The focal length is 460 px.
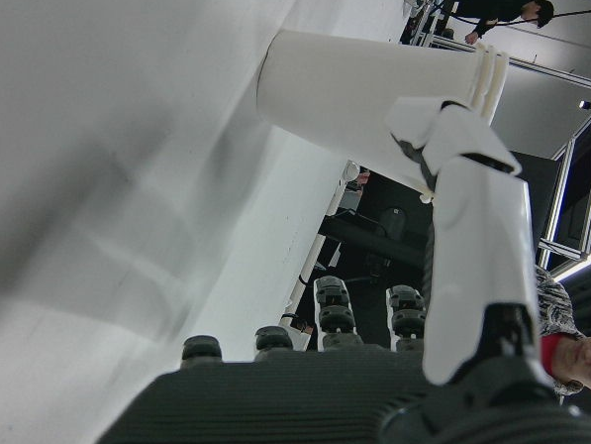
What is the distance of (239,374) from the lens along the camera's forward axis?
93mm

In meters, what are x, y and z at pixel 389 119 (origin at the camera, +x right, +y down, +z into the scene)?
(0.026, -0.028, 0.127)

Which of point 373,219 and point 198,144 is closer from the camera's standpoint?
point 198,144

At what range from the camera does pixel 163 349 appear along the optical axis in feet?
0.851

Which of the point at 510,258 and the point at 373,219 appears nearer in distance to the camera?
the point at 510,258

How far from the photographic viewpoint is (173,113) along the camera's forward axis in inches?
7.25

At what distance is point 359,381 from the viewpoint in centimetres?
8.9

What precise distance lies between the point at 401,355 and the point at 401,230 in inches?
29.11

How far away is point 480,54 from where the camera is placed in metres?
0.214

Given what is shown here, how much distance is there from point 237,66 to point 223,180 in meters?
0.063

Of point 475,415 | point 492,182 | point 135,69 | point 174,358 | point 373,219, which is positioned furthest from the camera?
point 373,219

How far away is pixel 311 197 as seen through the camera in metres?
0.509

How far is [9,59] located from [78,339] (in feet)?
0.354

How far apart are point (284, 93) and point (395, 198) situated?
627mm

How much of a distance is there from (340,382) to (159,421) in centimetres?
3.4

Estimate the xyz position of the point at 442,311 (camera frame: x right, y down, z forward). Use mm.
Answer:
(29, 18, 92)

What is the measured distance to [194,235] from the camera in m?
0.246

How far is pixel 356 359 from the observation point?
3.81 inches

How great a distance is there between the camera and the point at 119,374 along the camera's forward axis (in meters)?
0.218

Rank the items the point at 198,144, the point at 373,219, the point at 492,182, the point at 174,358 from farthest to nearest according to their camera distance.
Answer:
the point at 373,219
the point at 174,358
the point at 198,144
the point at 492,182

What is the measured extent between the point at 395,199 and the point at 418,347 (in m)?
0.676

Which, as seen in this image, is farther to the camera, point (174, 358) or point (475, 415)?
point (174, 358)

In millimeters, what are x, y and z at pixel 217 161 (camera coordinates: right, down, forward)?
(-41, -32, 240)
